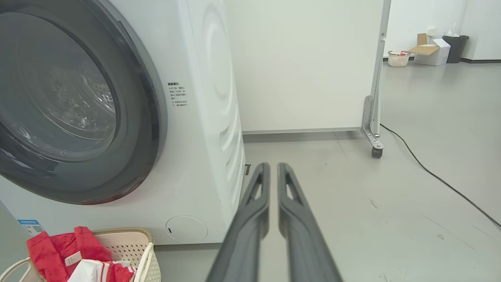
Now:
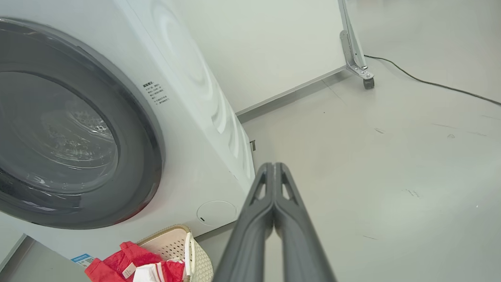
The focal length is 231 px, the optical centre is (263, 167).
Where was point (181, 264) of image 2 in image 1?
[130, 273]
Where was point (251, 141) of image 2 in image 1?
[247, 164]
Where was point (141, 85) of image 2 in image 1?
[165, 82]
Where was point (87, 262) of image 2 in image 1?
[33, 229]
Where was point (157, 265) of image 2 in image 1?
[104, 265]
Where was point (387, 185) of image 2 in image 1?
[366, 263]
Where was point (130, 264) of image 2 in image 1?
[77, 252]
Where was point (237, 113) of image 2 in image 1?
[244, 132]
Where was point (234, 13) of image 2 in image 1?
[277, 43]
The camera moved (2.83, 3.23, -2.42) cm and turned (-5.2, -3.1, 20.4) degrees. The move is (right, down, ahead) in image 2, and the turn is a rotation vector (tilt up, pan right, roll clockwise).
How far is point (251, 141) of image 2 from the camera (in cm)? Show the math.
Match in image 1: (247, 164)
Lens distortion: small
Corrected for the turn = (247, 164) rotated by (5.2, 3.1, -20.4) degrees = (255, 147)
Disparity in y = 147 - 141 = 6 px, too small to triangulate
Depth ≈ 117.2 cm
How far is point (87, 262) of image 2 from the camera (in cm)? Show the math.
Match in image 1: (33, 229)
Lens distortion: too large to triangulate
Depth ≈ 75.8 cm
